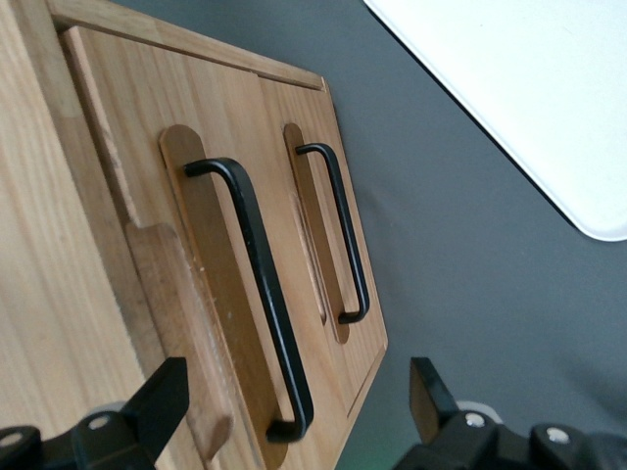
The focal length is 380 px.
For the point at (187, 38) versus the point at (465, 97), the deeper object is the point at (465, 97).
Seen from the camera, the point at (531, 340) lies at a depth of 42.2 cm.
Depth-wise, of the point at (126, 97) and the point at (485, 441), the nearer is the point at (485, 441).
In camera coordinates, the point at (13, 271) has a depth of 17.6 cm.
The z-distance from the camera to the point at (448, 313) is 45.2 cm.
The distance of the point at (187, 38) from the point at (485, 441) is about 24.6 cm.
